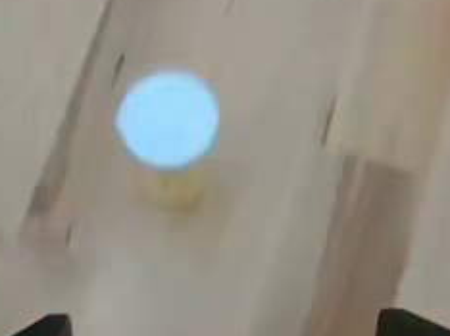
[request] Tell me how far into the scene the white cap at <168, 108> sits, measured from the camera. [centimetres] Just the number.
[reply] 16.4
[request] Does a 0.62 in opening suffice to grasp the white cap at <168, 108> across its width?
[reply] No.
